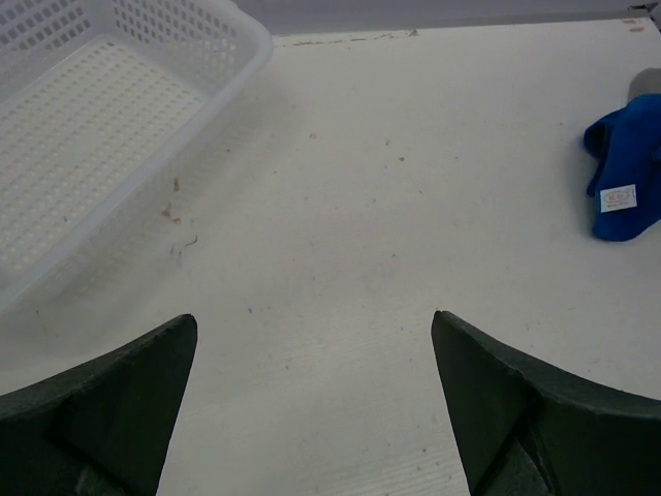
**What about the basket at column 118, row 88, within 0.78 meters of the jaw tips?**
Yes.

